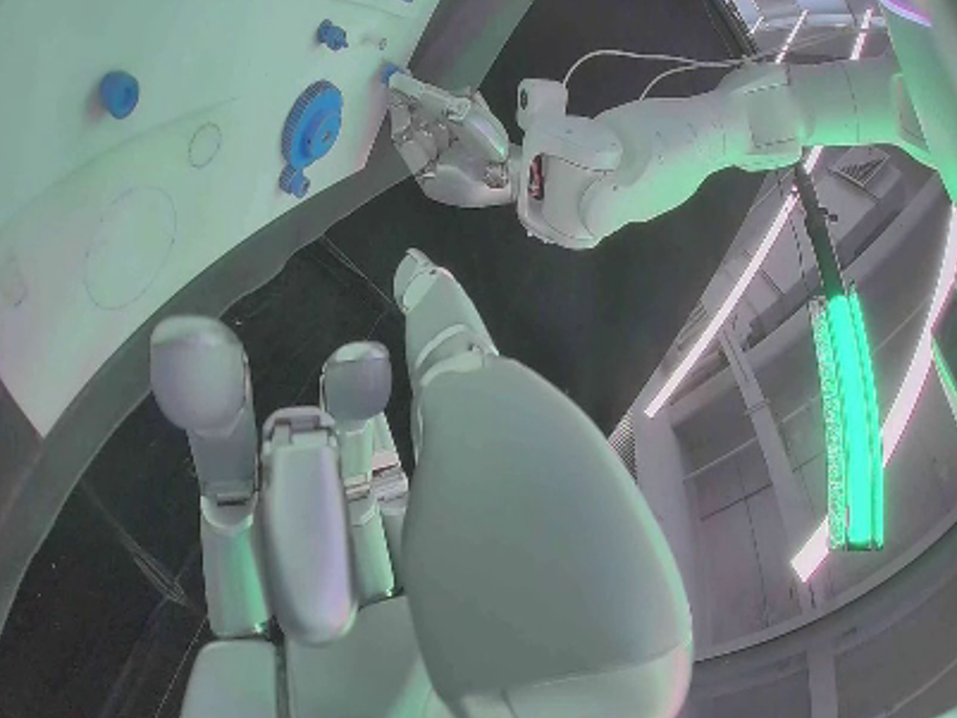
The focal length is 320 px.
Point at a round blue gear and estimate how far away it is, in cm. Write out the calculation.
Location: (311, 120)
Edges: (293, 165), (333, 86)
Apparent size = sqrt((333 - 293)^2 + (165 - 86)^2) = 89 px
True size ≈ 5.8 cm
Depth = focal length * true size / apparent size = 320 * 5.8 / 89 = 20.9 cm
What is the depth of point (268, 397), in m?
0.655
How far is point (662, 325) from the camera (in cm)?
112.7
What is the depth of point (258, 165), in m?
0.187
